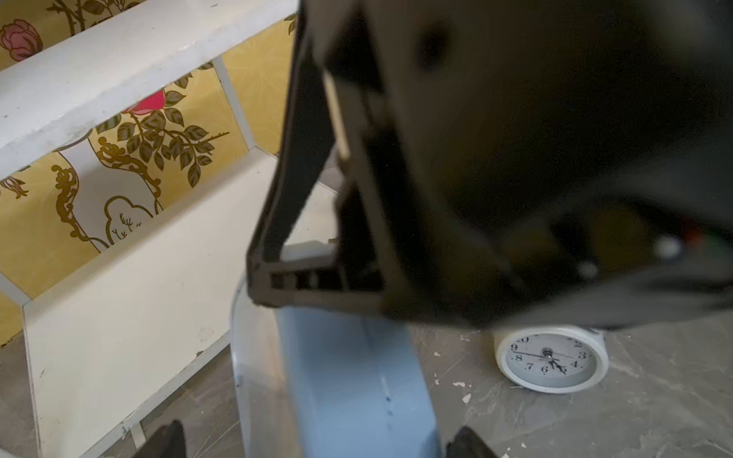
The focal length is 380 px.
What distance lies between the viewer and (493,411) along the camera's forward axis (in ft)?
1.199

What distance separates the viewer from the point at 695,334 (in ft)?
1.287

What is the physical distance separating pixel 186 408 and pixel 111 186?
1.262ft

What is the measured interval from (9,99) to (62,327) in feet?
0.647

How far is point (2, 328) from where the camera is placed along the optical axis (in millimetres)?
530

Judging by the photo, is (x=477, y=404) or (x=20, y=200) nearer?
(x=477, y=404)

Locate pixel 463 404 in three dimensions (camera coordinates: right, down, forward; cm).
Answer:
(8.7, 15.3, 37.2)

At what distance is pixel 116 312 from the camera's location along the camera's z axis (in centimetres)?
29.9

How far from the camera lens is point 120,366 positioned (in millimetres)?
261

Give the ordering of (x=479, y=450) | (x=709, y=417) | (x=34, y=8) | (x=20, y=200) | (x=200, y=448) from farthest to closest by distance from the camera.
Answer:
(x=20, y=200) → (x=34, y=8) → (x=200, y=448) → (x=709, y=417) → (x=479, y=450)

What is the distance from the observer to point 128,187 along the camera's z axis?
600mm

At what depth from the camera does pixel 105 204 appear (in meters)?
0.581

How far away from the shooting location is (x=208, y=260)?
1.069 feet

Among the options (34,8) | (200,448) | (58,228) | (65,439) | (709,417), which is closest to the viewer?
(65,439)

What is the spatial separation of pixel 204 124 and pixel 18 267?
37.2 centimetres

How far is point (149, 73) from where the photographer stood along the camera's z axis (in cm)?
17.1

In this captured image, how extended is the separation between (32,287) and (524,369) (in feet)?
2.320

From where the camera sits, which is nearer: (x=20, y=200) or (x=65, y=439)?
(x=65, y=439)

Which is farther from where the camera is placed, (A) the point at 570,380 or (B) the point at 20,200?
(B) the point at 20,200

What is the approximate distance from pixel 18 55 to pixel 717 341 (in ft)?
2.723

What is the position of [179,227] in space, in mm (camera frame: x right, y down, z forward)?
(-194, -2, 367)

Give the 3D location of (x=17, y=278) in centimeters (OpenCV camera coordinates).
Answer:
(-55.7, 7.5, 52.4)

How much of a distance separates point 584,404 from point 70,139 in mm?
421
